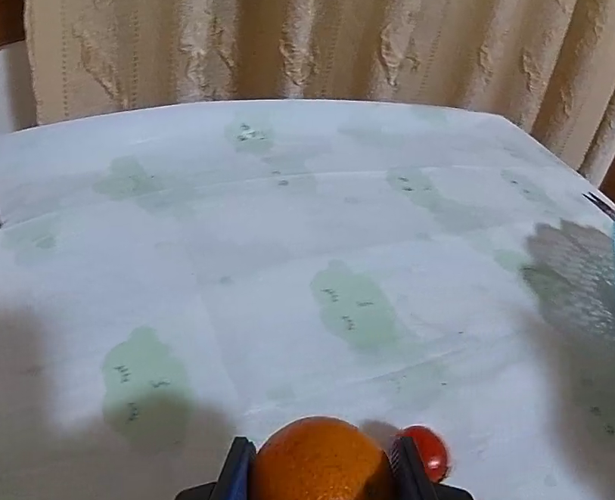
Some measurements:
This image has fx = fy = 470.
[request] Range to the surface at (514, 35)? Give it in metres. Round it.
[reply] 0.76 metres
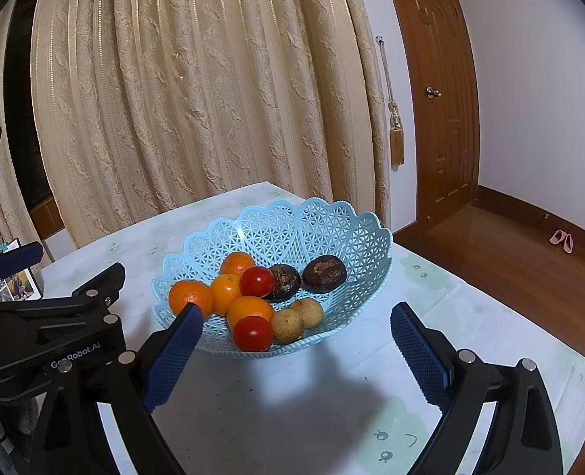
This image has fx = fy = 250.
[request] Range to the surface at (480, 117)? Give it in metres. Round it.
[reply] 1.48 metres
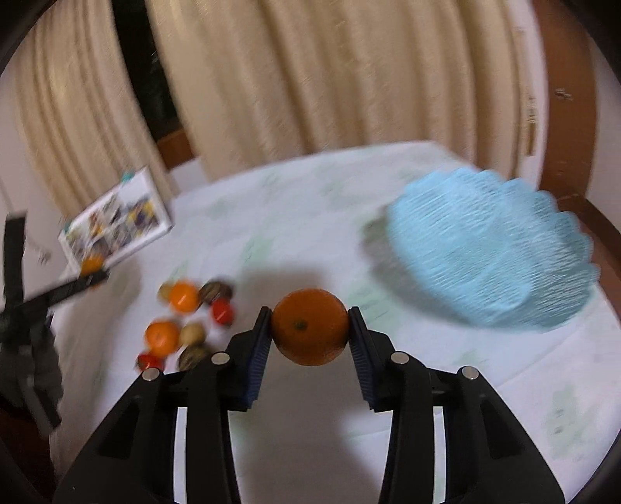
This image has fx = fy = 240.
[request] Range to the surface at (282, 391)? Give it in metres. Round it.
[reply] 0.16 metres
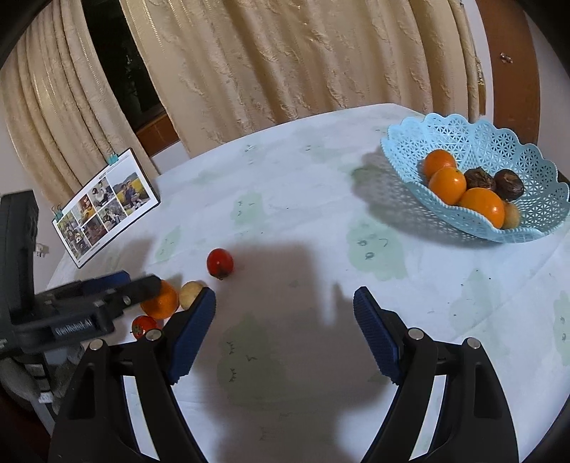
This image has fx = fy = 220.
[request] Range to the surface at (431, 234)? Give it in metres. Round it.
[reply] 0.16 metres
